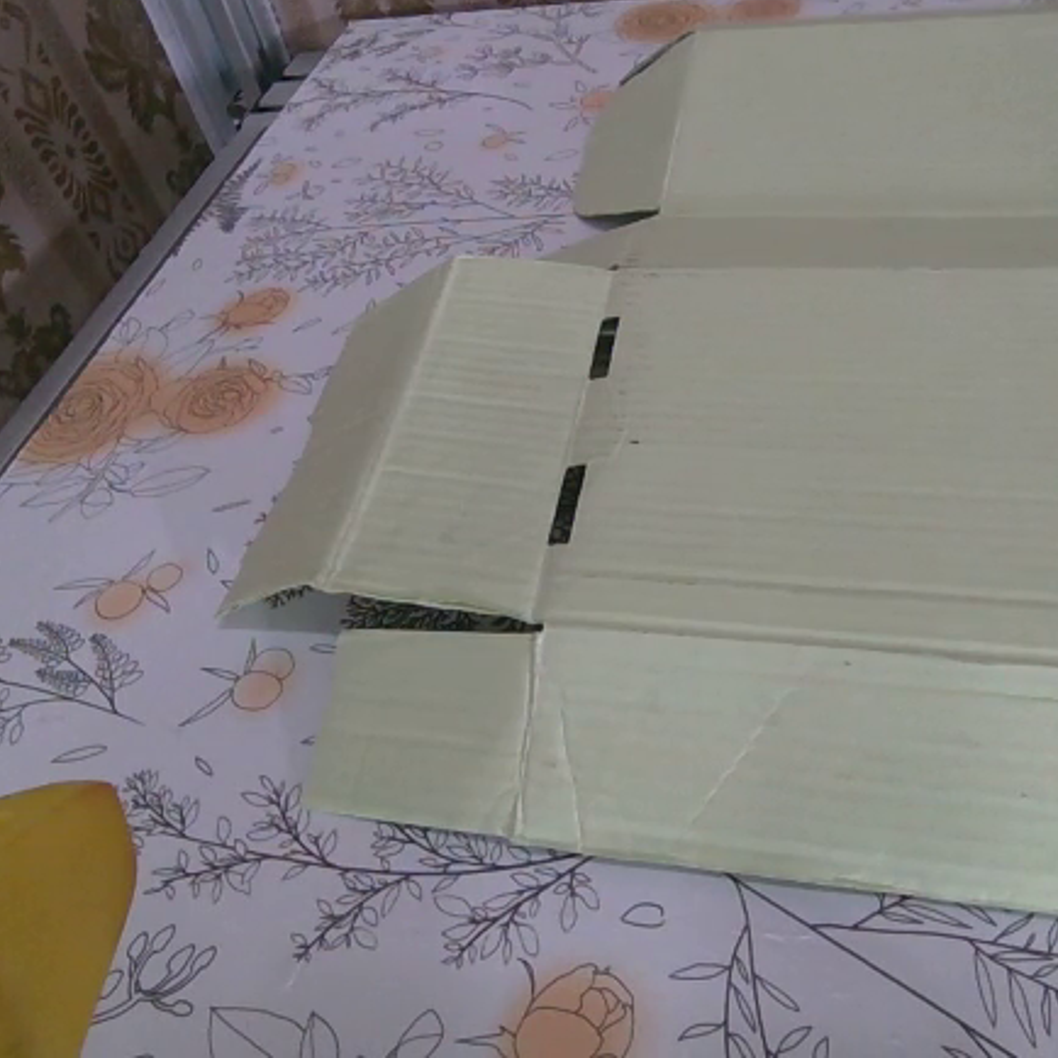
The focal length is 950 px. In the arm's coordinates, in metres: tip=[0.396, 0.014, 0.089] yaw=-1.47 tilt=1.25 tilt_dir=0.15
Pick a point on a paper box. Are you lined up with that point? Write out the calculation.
Paper box: at (881, 544)
Going straight down, the gripper lands at: (663, 1031)
Error right in the picture ≈ 0.046 m
Error up in the picture ≈ 0.071 m
Picture right, in the arm's axes = (cos(yaw), sin(yaw)) = (cos(-1.47), sin(-1.47)) = (0.101, -0.995)
Picture up, in the arm's axes = (-sin(yaw), cos(yaw)) = (0.995, 0.101)
Move = error right × picture right + error up × picture up = 0.046 × (0.101, -0.995) + 0.071 × (0.995, 0.101) = (0.075, -0.039) m
New position = tip + move = (0.396, 0.014) + (0.075, -0.039) = (0.471, -0.025) m
Distance to move = √(0.075² + (-0.039)²) = 0.085 m
Lined up (within 0.02 m)? 0.085 ≥ 0.02, so no
